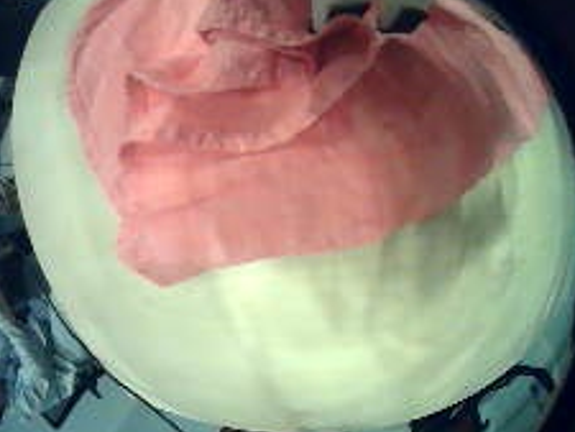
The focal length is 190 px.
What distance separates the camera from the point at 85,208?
0.086 m

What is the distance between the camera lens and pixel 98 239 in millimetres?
91

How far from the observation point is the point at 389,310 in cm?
9.6

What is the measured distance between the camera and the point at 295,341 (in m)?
0.103

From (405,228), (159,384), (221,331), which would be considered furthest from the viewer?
(159,384)

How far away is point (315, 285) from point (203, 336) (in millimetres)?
86

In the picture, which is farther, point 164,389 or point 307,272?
point 164,389

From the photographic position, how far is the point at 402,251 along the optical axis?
8.9 cm

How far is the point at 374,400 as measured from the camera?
0.394 ft

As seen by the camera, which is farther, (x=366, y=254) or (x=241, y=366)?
(x=241, y=366)

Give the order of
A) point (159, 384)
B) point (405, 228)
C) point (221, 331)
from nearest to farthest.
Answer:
point (405, 228) < point (221, 331) < point (159, 384)

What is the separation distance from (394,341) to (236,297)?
10.6 cm

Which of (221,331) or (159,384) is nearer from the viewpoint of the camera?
(221,331)

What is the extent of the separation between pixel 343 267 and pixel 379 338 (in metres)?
0.060

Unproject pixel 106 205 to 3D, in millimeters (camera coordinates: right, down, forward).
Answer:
(-110, -11, 86)

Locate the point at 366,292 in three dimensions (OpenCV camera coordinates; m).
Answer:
(0.043, 0.038, 0.094)

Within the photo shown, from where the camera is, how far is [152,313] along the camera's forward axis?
10.3 cm

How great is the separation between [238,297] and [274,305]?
0.80 inches

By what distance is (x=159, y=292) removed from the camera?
0.098m

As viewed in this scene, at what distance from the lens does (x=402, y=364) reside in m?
0.107

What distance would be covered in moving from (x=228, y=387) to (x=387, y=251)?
0.167 meters

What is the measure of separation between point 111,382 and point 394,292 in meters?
2.214

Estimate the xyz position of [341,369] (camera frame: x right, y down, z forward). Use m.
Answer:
(0.044, 0.105, 0.109)
